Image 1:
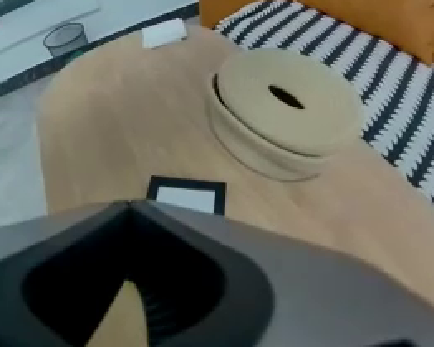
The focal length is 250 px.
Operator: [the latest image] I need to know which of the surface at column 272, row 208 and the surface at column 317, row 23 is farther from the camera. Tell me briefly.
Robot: The surface at column 317, row 23.
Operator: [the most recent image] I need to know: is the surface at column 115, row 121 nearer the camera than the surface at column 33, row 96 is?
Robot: yes
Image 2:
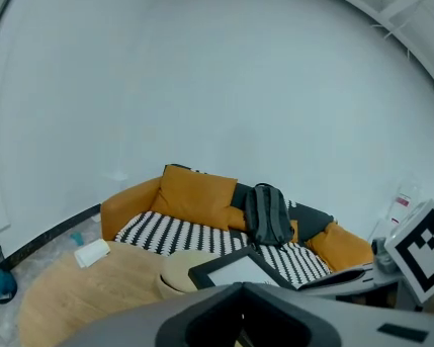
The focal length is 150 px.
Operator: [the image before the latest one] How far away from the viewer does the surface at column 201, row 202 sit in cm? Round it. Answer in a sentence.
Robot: That's 37 cm.
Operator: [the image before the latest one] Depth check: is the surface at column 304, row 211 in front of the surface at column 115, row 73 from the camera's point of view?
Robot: yes
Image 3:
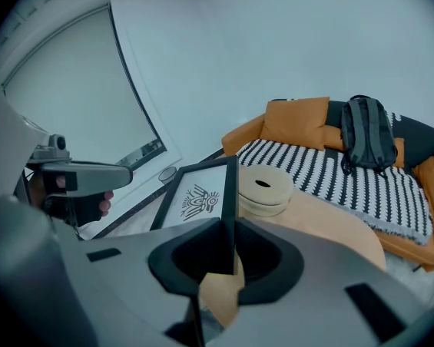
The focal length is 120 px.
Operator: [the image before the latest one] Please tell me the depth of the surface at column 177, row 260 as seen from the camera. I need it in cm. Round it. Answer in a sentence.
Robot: It's about 41 cm away.
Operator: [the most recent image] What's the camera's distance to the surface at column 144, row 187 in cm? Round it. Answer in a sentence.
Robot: I'd estimate 128 cm.
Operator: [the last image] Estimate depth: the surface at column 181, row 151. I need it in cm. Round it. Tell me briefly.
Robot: 141 cm, roughly.
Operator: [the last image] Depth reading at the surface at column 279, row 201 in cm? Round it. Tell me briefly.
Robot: Roughly 31 cm.
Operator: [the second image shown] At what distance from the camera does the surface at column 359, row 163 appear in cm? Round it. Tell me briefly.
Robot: 103 cm.
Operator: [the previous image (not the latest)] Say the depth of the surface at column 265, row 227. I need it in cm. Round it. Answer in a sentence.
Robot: It's 90 cm away.
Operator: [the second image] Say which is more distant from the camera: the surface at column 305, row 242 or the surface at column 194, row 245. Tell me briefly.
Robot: the surface at column 305, row 242
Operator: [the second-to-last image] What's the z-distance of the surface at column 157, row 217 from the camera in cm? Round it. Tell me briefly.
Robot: About 90 cm.
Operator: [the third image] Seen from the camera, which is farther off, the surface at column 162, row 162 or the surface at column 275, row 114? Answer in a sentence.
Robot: The more distant is the surface at column 162, row 162.
